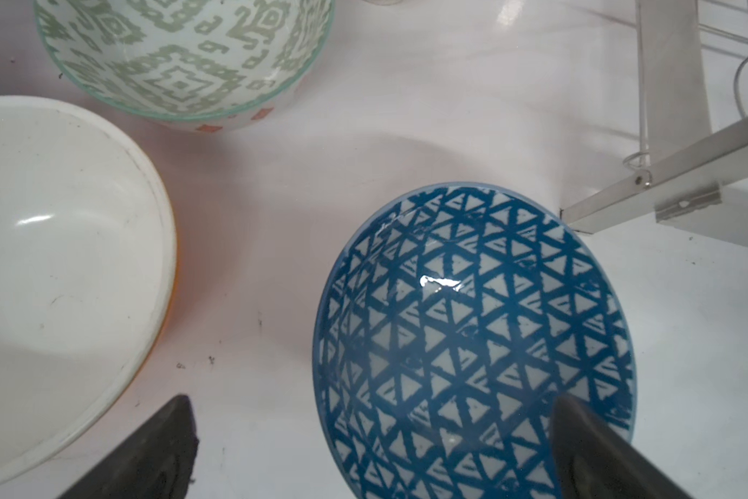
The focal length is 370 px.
Q: How far to the left or right of where the gripper is pointing is the blue-triangle bowl seen at (473,343)?
(A) 5 cm left (B) 5 cm right
A: (B) 5 cm right
Q: Tell me how much farther the gripper must advance to line up with the blue-triangle bowl seen at (473,343).
(A) 2 cm (B) 3 cm (C) 4 cm (D) 6 cm
A: (D) 6 cm
